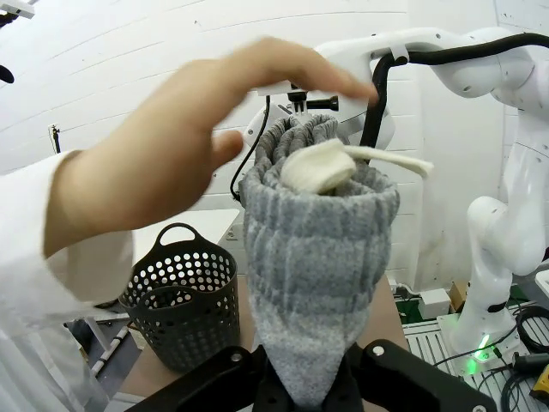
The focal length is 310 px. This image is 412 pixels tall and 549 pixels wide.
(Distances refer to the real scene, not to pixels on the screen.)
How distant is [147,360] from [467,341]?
76.2 centimetres

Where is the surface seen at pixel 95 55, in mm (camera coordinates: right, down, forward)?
(-1158, -1007, 1612)

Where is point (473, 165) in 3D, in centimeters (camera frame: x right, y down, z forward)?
(116.2, -26.0, 153.5)

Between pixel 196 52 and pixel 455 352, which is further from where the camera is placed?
pixel 196 52

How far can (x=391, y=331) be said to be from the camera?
61.6 centimetres

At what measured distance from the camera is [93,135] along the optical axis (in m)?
1.799

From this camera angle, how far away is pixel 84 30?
5.063 feet

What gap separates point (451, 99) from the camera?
144.0 centimetres

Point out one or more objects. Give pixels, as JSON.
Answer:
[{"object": "cream drawstring", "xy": [343, 163]}]

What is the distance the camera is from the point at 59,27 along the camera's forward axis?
1521 mm

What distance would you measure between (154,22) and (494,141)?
2.143 metres

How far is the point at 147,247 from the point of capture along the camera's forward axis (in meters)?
1.138

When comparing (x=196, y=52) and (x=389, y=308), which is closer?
(x=389, y=308)

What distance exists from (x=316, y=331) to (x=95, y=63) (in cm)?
217.7

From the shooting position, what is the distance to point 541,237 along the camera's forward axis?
0.446m

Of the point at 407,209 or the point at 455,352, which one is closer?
the point at 455,352

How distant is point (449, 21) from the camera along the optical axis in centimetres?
133.5

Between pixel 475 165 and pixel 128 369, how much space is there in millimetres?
2465
